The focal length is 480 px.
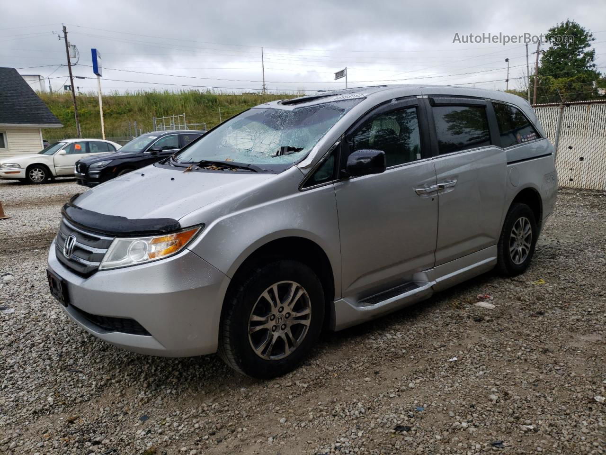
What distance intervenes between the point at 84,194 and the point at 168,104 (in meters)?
46.5

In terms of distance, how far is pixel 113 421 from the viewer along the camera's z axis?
2.67 metres

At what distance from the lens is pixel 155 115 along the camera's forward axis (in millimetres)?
46906

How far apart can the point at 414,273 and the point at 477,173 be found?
1.10 metres

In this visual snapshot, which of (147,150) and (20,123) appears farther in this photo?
(20,123)

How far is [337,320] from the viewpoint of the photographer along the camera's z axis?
3.28 metres

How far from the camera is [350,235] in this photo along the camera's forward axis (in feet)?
10.6

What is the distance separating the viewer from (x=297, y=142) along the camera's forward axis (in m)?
3.36

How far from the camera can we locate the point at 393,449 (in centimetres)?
236

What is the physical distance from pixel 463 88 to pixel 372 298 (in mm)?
2204

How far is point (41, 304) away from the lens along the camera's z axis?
4461mm

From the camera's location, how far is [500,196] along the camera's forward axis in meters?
4.38

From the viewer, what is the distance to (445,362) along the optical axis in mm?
3207

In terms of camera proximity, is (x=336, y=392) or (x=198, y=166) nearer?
(x=336, y=392)

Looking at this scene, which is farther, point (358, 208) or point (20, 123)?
point (20, 123)

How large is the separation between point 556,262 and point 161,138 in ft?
35.2

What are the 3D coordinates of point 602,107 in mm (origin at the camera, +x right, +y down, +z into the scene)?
(6704, -2676, 10641)

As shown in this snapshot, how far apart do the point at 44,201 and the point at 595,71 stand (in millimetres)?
54352

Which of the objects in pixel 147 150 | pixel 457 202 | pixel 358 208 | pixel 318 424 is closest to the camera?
pixel 318 424

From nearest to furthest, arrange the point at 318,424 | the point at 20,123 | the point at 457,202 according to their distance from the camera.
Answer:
the point at 318,424 < the point at 457,202 < the point at 20,123

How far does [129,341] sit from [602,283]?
14.5 feet

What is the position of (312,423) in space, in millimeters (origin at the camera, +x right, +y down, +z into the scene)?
(53, 1070, 2592)

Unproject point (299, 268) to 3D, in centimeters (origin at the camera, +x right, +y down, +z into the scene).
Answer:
(-2, 26, 297)
